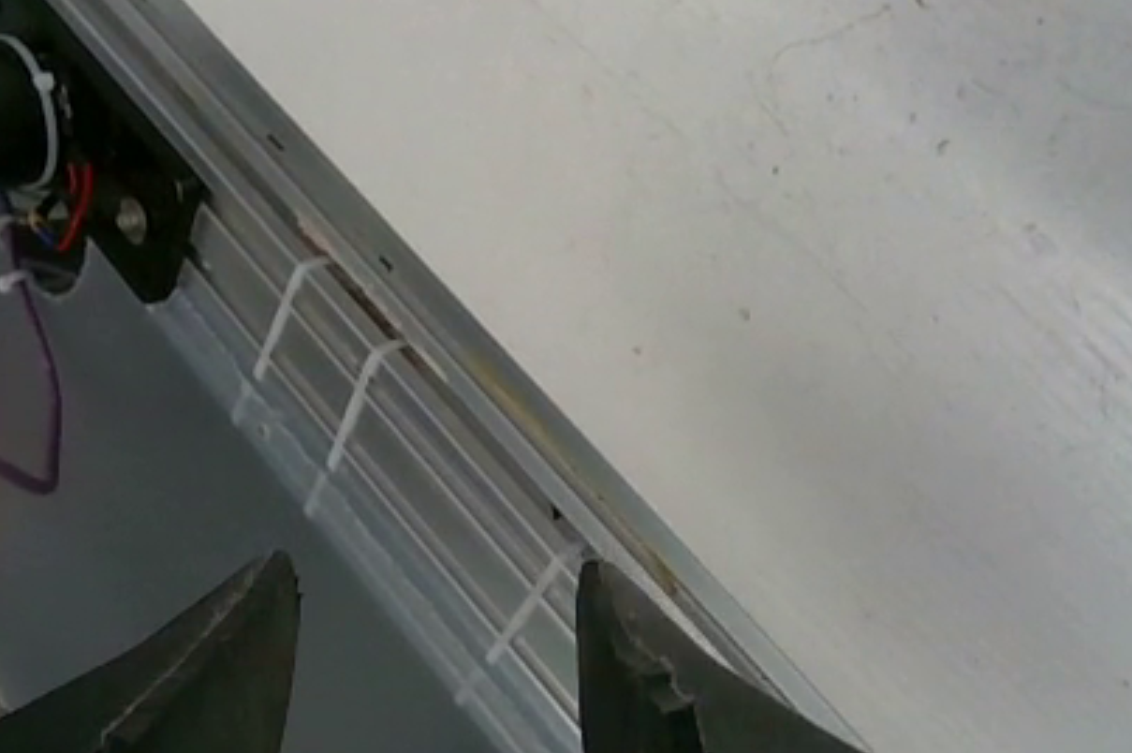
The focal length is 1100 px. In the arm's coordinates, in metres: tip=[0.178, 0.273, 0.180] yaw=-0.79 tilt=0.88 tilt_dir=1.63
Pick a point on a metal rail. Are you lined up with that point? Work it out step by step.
Metal rail: pixel (400, 369)
Going straight down, the gripper lands at: (921, 350)
Offset right in the picture ≈ -0.189 m
Offset up in the picture ≈ -0.043 m
Picture right, in the arm's axes = (cos(yaw), sin(yaw)) = (cos(-0.79), sin(-0.79)) = (0.704, -0.710)
Picture up, in the arm's axes = (-sin(yaw), cos(yaw)) = (0.710, 0.704)
Move = offset right × picture right + offset up × picture up = -0.189 × (0.704, -0.710) + (-0.043) × (0.710, 0.704) = (-0.164, 0.104) m
New position = tip + move = (0.178, 0.273) + (-0.164, 0.104) = (0.014, 0.377) m
Distance to move = √((-0.164)² + 0.104²) = 0.194 m
Lined up (within 0.02 m)? 0.194 ≥ 0.02, so no
